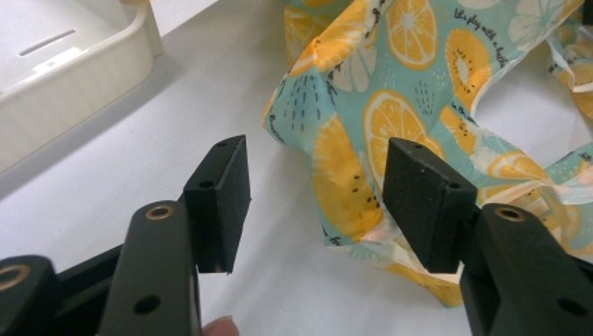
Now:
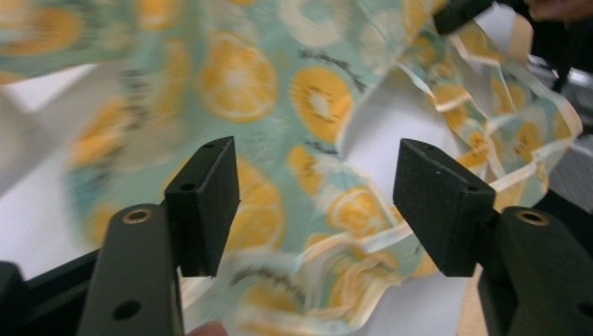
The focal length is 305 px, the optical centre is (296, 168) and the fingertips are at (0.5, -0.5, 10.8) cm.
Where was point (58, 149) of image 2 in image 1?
[181, 77]
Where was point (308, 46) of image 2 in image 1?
[463, 7]
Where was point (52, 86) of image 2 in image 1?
[184, 12]
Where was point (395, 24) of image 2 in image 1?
[556, 0]
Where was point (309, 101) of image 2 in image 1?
[456, 64]
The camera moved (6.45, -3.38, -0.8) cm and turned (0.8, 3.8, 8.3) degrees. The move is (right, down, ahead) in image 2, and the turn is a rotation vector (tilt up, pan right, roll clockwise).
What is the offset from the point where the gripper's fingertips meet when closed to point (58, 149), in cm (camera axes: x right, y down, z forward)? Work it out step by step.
Same point in image 1: (181, 77)
Lens distortion: small
Corrected for the turn = (181, 77) rotated by (-0.8, -3.8, -8.3) degrees = (146, 98)
Shift in x = 146 - 58 = 88 px
Pixels from centre = 146 - 296 = -150 px
Depth = (focal length × move right - pixels from centre × move ahead) / shift = (305 × 6.45 - (-150) × (-0.8)) / 88 = (1967.25 - 120) / 88 = 1847.25 / 88 = 21.0 cm
Right of the camera ≈ -16.6 cm
Down from the camera ≈ -1.3 cm
Offset = (right, down, depth) - fingertips = (-16.6, -1.3, 21.0) - (0.5, -0.5, 10.8) = (-17.1, -0.8, 10.2) cm
Is that point where the fingertips would close? no
